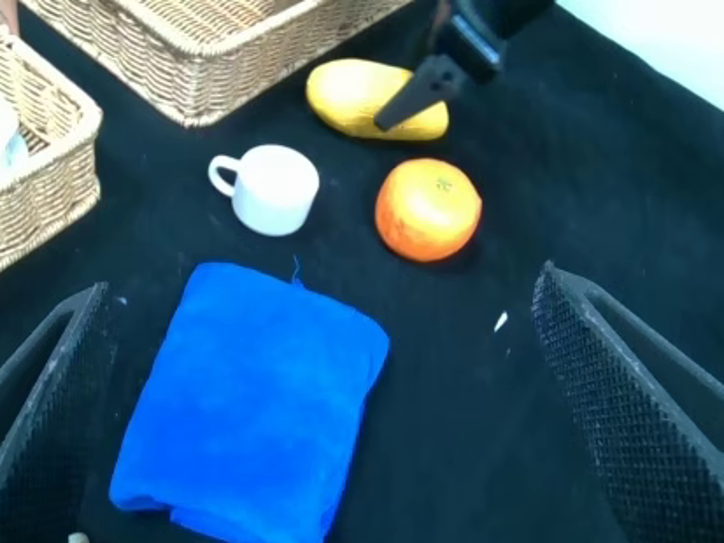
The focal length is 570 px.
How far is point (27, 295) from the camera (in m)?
0.335
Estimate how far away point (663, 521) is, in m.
0.085
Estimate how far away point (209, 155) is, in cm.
43.1
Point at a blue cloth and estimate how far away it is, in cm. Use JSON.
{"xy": [244, 423], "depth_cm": 28.8}
